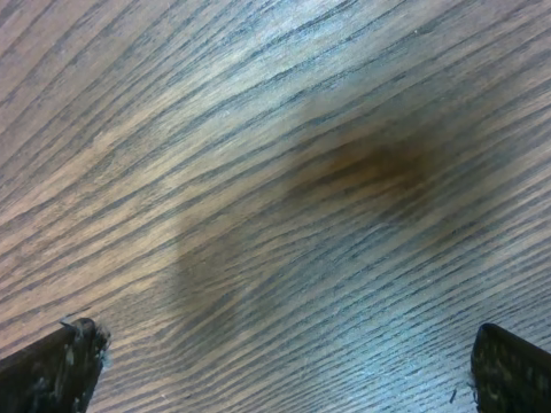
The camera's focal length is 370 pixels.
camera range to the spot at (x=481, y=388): 9 centimetres
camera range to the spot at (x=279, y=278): 14 centimetres
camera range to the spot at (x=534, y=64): 10 centimetres
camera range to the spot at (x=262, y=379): 15 centimetres
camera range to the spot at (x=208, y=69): 12 centimetres
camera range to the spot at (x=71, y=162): 14 centimetres
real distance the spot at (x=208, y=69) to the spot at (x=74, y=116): 5 centimetres
